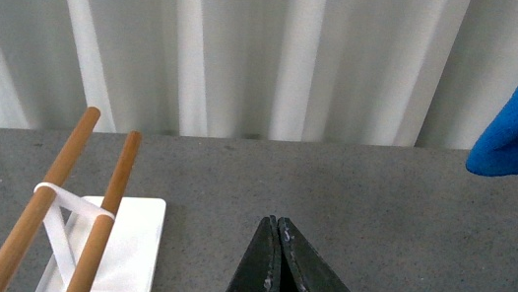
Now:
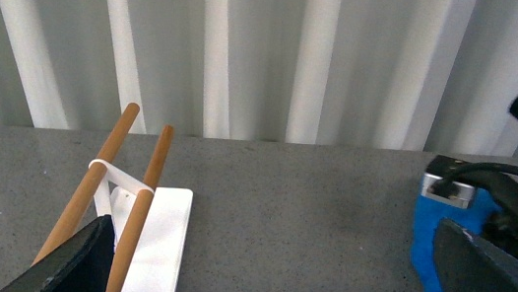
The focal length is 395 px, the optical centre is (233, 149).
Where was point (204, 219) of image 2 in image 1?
[178, 233]
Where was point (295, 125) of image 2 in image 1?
[280, 120]
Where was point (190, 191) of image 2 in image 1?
[163, 201]
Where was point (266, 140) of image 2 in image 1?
[248, 137]
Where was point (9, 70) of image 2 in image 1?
out of view
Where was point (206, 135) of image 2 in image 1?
[182, 133]
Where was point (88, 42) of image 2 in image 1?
[46, 33]
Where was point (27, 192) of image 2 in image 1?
out of view
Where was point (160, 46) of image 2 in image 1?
[127, 37]
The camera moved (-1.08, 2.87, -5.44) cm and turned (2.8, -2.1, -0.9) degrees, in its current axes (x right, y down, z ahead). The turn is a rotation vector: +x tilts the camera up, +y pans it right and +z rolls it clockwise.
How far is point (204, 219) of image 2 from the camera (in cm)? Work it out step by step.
In image 1: (178, 233)
Lens distortion: small
Without the rotation = (178, 233) rotated by (-2.8, 2.1, 0.9) degrees = (191, 252)
Parallax in y = 252 − 219 = 33 px
Pixels from centre = 252 − 149 = 103 px
Depth = (focal length × move down − pixels from centre × move ahead) / parallax = (395 × 2.87 − 103 × (-5.44)) / 33 = (1133.65 − (-560.32)) / 33 = 1693.97 / 33 = 51.3 cm
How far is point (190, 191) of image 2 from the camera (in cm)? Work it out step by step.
In image 1: (163, 201)
Lens distortion: small
Without the rotation = (163, 201) rotated by (-2.8, 2.1, 0.9) degrees = (176, 219)
Parallax in y = 219 − 191 = 28 px
Pixels from centre = 219 − 149 = 70 px
Depth = (focal length × move down − pixels from centre × move ahead) / parallax = (395 × 2.87 − 70 × (-5.44)) / 28 = (1133.65 − (-380.8)) / 28 = 1514.45 / 28 = 54.1 cm
